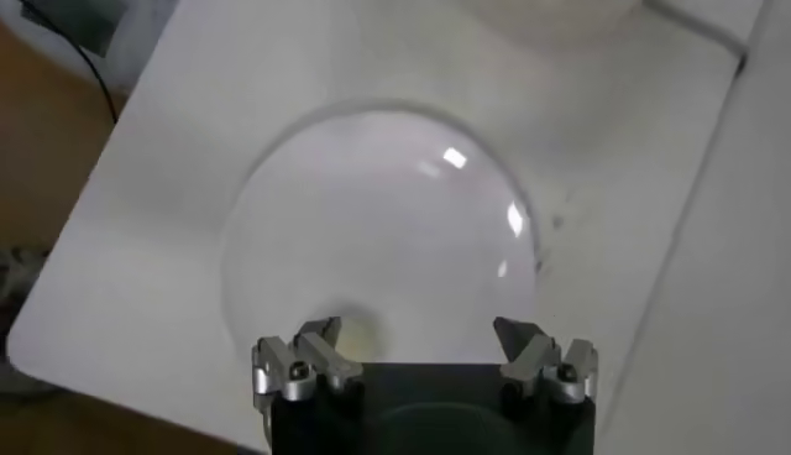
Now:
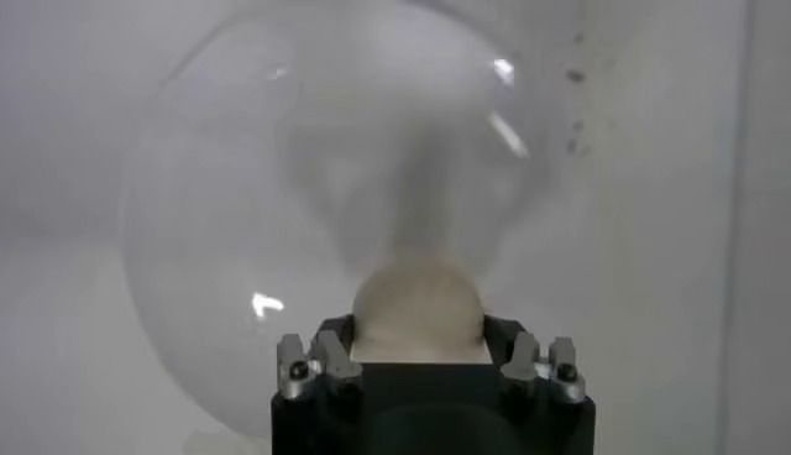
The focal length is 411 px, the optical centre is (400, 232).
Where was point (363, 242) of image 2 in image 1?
[377, 285]
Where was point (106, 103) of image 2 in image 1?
[246, 130]
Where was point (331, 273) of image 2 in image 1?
[348, 298]
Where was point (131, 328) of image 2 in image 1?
[198, 285]
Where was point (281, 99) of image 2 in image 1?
[361, 172]
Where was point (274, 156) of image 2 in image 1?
[342, 207]
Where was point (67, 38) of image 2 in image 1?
[239, 80]
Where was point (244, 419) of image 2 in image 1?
[248, 377]
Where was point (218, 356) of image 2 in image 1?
[249, 326]
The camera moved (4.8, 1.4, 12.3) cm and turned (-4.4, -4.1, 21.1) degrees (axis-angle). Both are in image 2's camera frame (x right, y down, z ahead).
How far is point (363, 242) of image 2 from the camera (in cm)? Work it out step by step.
Same point in image 1: (377, 285)
Lens distortion: small
Without the rotation = (377, 285) rotated by (4.4, 4.1, -21.1) degrees = (421, 253)
Shift in x = 421 - 363 = 58 px
Pixels from centre = 421 - 400 = 21 px
Depth = (focal length × move right - pixels from centre × move ahead) / shift = (411 × 4.8 - 21 × 12.3) / 58 = (1972.8 - 258.3) / 58 = 1714.5 / 58 = 29.6 cm
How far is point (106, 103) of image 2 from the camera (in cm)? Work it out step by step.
Same point in image 1: (246, 130)
Lens distortion: small
Without the rotation = (246, 130) rotated by (4.4, 4.1, -21.1) degrees = (244, 157)
Shift in x = 244 - 106 = 138 px
Pixels from centre = 244 - 400 = -156 px
Depth = (focal length × move right - pixels from centre × move ahead) / shift = (411 × 4.8 - (-156) × 12.3) / 138 = (1972.8 - (-1918.8)) / 138 = 3891.6 / 138 = 28.2 cm
